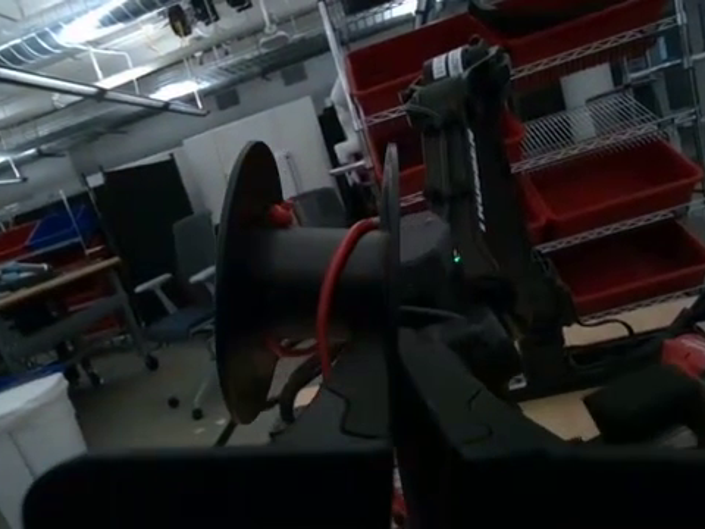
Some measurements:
Question: Would you say the spool located at [279, 300] lies more than 0.05 m from where the camera is?
Answer: yes

Question: Would you say pixel [5, 429] lies more than 3.7 m from where the camera is?
Answer: no

Question: Would you say pixel [532, 398] lies more than 0.3 m from where the camera is?
Answer: yes

Question: Would you say pixel [456, 378] lies more than 0.1 m from where the camera is?
Answer: no

Question: Would you say pixel [153, 306] lies more than 6 m from where the camera is?
Answer: no

